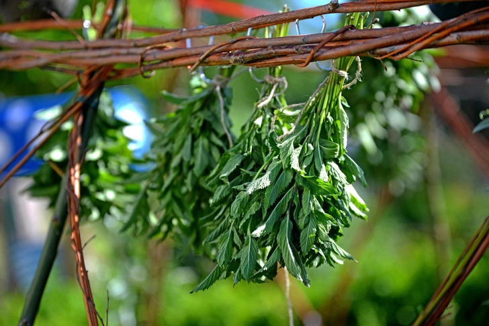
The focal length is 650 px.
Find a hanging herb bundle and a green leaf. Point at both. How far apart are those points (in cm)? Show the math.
Hanging herb bundle: pixel (288, 189), depth ≈ 70.9 cm
Green leaf: pixel (288, 249), depth ≈ 67.7 cm
Offset across the image ≈ 6.1 cm
Depth offset = 70.9 - 67.7 = 3.2 cm
Distance = √(offset across the image² + depth offset²) = √(6.1² + 3.2²) = 6.9 cm
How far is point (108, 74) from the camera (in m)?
0.959
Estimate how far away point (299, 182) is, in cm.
68.1
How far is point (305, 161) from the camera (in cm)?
70.2
